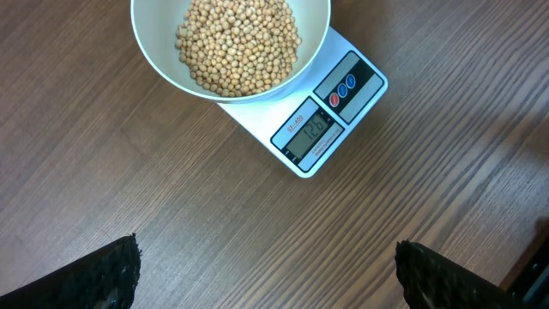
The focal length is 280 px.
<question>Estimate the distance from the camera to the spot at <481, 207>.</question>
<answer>Approx. 0.317m</answer>
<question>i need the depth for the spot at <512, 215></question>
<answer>Approx. 0.316m</answer>
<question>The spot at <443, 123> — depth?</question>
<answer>Approx. 0.326m</answer>
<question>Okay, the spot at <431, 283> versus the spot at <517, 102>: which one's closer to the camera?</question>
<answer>The spot at <431, 283></answer>
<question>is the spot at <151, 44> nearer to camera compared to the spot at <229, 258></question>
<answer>Yes</answer>
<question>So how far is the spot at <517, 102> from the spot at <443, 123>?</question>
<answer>Approx. 0.095m</answer>
